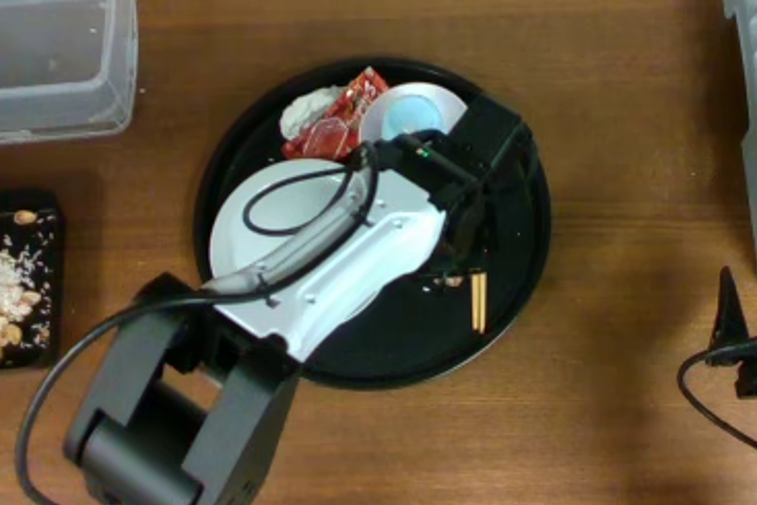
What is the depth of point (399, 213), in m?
0.587
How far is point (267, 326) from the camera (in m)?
0.481
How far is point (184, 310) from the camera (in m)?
0.469
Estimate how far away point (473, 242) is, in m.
0.810
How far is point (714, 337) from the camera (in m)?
0.763
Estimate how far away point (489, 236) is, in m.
0.811
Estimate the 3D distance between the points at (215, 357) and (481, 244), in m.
0.347
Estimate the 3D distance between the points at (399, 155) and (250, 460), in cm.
23.5
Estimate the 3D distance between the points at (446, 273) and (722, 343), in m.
0.236
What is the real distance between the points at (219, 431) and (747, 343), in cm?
41.7
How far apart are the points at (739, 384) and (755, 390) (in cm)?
1.3
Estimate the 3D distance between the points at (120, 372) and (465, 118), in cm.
32.6
